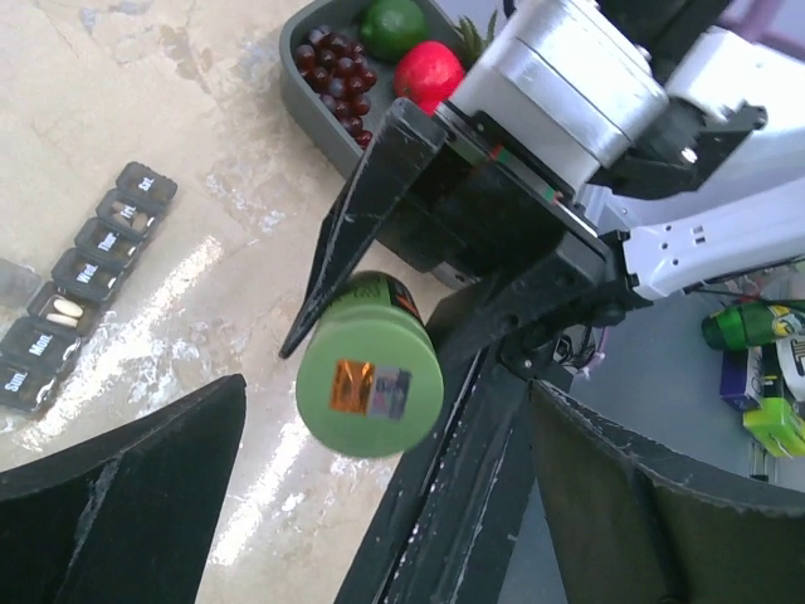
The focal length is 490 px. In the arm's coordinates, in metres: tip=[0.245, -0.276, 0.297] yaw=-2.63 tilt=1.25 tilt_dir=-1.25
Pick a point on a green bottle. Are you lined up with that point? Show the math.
Green bottle: pixel (369, 378)
Going straight down, the gripper lands at: (362, 395)
Gap right in the image ≈ 0.002 m
Gap up in the image ≈ 0.005 m
Image right, in the arm's axes = (cos(yaw), sin(yaw)) = (cos(-2.63), sin(-2.63)) = (-0.872, -0.490)
Image up, in the arm's axes = (-sin(yaw), cos(yaw)) = (0.490, -0.872)
Move = gap right × image right + gap up × image up = 0.002 × (-0.872, -0.490) + 0.005 × (0.490, -0.872) = (0.001, -0.005) m
New position = tip + move = (0.245, -0.276) + (0.001, -0.005) = (0.246, -0.281) m
Distance to move = √(0.001² + (-0.005)²) = 0.005 m
Lined up (within 0.02 m)? 0.005 < 0.02, so yes
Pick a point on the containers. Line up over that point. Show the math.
Containers: pixel (88, 287)
Going straight down, the gripper lands at: (362, 395)
Gap right in the image ≈ -0.105 m
Gap up in the image ≈ 0.106 m
Image right, in the arm's axes = (cos(yaw), sin(yaw)) = (cos(-2.63), sin(-2.63)) = (-0.872, -0.490)
Image up, in the arm's axes = (-sin(yaw), cos(yaw)) = (0.490, -0.872)
Move = gap right × image right + gap up × image up = -0.105 × (-0.872, -0.490) + 0.106 × (0.490, -0.872) = (0.144, -0.041) m
New position = tip + move = (0.245, -0.276) + (0.144, -0.041) = (0.389, -0.317) m
Distance to move = √(0.144² + (-0.041)²) = 0.150 m
Lined up already (within 0.02 m)? 0.150 ≥ 0.02, so no
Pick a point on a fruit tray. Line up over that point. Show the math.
Fruit tray: pixel (330, 127)
Going straight down, the gripper lands at: (362, 395)
Gap right in the image ≈ 0.053 m, ignoring height (the point only appears left of the landing spot because of the viewpoint)
Gap up in the image ≈ 0.289 m
Image right, in the arm's axes = (cos(yaw), sin(yaw)) = (cos(-2.63), sin(-2.63)) = (-0.872, -0.490)
Image up, in the arm's axes = (-sin(yaw), cos(yaw)) = (0.490, -0.872)
Move = gap right × image right + gap up × image up = 0.053 × (-0.872, -0.490) + 0.289 × (0.490, -0.872) = (0.095, -0.278) m
New position = tip + move = (0.245, -0.276) + (0.095, -0.278) = (0.340, -0.554) m
Distance to move = √(0.095² + (-0.278)²) = 0.294 m
Lined up already (within 0.02 m)? 0.294 ≥ 0.02, so no
